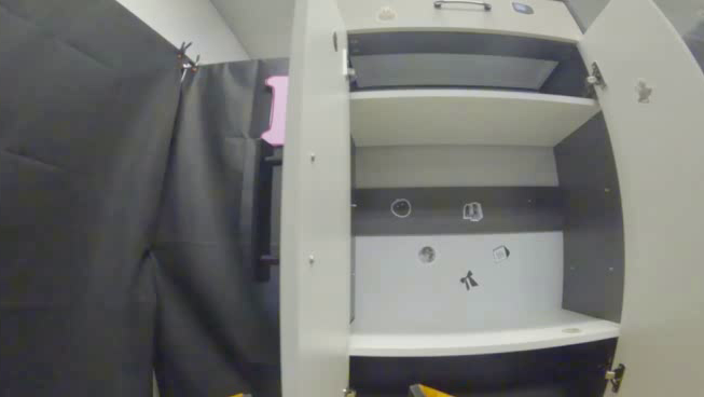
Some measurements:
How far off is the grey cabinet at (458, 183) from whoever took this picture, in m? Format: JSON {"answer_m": 0.812}
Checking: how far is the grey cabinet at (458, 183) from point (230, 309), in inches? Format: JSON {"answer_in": 30.5}
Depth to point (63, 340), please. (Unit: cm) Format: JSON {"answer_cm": 56.0}
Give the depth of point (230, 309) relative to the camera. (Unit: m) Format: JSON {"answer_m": 0.957}
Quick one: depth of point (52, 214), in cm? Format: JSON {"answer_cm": 62.4}
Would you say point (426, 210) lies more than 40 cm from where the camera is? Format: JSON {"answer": true}
